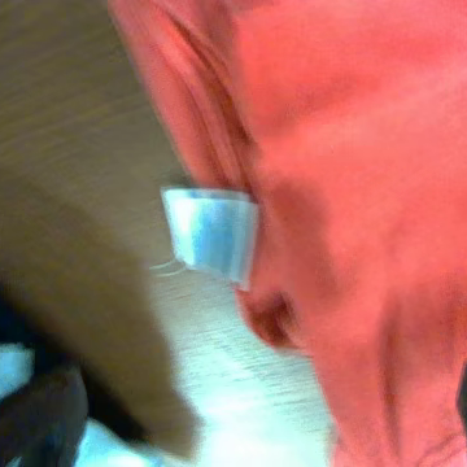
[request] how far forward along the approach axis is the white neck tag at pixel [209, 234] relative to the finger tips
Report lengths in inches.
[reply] 3.4 in
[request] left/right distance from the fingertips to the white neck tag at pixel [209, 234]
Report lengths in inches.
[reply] left: 1.0 in
